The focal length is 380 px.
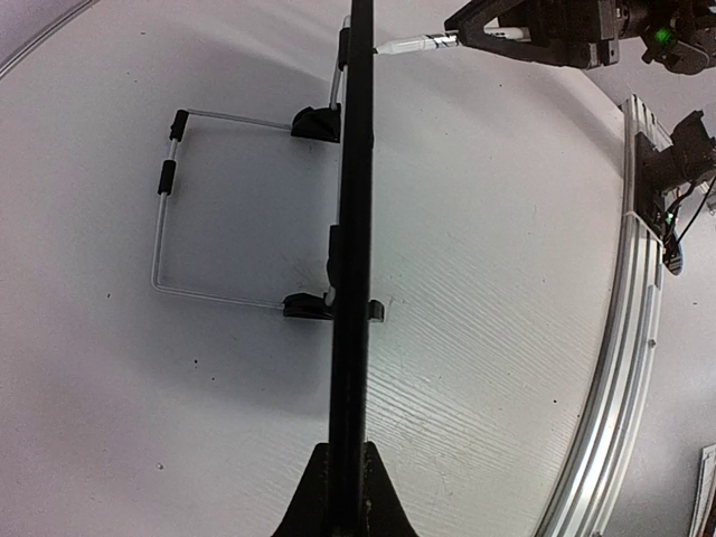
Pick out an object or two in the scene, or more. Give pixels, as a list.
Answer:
- bent wire stand [168,201]

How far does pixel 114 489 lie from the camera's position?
201 millimetres

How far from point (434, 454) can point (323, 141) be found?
0.921 feet

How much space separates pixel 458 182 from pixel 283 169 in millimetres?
167

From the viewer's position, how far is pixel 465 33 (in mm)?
186

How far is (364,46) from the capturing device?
80mm

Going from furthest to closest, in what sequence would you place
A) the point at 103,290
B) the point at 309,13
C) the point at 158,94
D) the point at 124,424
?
1. the point at 309,13
2. the point at 158,94
3. the point at 103,290
4. the point at 124,424

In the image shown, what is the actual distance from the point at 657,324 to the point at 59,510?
0.656 meters

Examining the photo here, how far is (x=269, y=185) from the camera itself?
0.299 m

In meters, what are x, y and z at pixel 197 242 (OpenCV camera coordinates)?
(-0.113, -0.014, 0.270)

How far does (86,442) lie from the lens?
204 mm

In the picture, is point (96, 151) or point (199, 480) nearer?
point (199, 480)

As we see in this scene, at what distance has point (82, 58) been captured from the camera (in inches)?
11.10

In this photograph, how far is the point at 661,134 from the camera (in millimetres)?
547

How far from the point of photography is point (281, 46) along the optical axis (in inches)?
13.66

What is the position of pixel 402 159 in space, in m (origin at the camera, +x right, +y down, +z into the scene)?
(0.050, -0.095, 0.344)

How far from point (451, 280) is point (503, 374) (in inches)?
3.87

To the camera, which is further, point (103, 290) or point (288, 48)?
point (288, 48)
